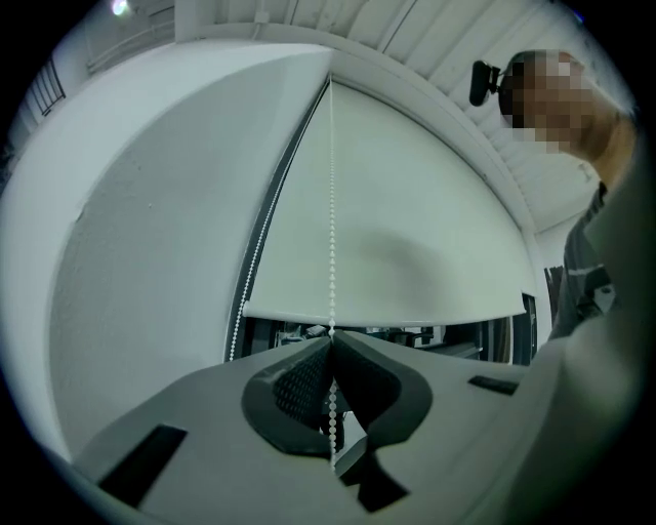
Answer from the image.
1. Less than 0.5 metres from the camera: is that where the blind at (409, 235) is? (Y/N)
Y
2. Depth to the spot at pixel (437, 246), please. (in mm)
365 millimetres
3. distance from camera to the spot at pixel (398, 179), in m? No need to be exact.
0.40 metres
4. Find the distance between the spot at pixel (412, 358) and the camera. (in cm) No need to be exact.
6 centimetres
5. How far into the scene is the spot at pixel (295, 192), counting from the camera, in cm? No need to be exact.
27 centimetres
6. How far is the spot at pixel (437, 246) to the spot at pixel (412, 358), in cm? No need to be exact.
40 centimetres
